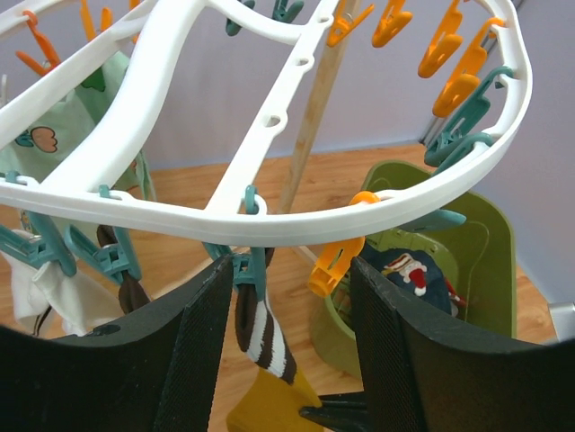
**Question:** What's the remaining forward stroke to the teal clip seen at <34, 251> in cm?
**Answer:** Approx. 1.3 centimeters.

**Question:** how much do we shift the wrist sideways to center the fingers on the teal clip seen at <34, 251>
I need it in cm.
**Answer:** Left: 12.2 centimeters.

**Question:** Which way, and how far, should the hand shift sideways to be centered on the sock seen at <280, 391> in cm?
**Answer:** Left: 0.7 centimeters.

